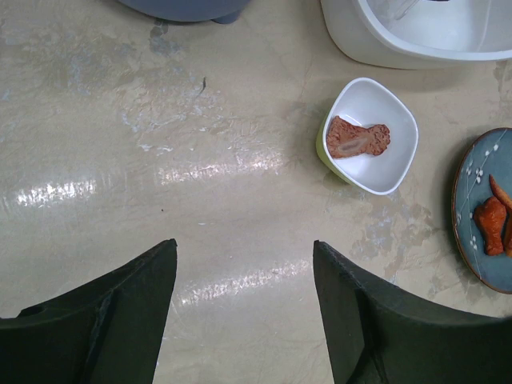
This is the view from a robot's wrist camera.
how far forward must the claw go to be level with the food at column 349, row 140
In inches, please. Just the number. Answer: 6.9
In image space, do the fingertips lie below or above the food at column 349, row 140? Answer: below
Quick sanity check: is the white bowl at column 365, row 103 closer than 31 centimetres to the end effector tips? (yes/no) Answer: yes
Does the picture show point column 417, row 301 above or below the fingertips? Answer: below
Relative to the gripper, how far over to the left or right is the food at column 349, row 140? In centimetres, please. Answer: 10.1 right
